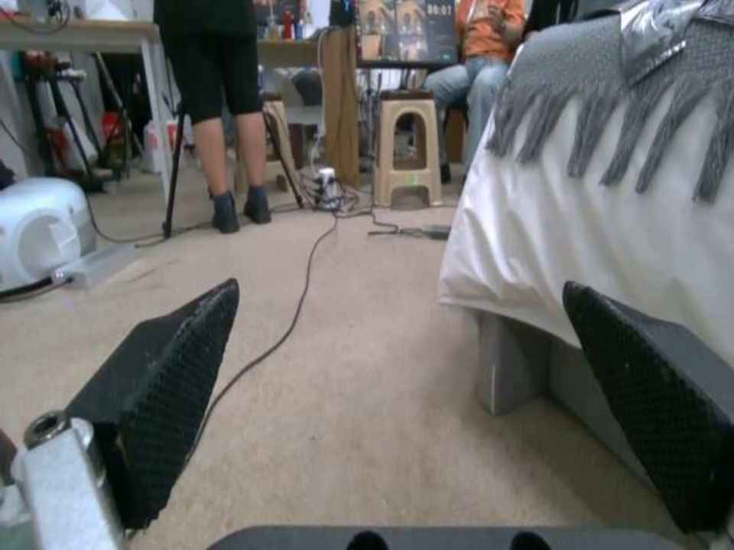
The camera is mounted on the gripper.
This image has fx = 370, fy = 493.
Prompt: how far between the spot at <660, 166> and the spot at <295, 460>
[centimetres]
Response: 58.2 cm

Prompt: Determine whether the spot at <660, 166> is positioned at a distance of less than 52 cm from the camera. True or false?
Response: true

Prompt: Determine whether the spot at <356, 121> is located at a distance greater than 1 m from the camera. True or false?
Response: true

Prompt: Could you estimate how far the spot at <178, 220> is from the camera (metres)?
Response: 1.757 m

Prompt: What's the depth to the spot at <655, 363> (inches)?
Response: 3.4 in

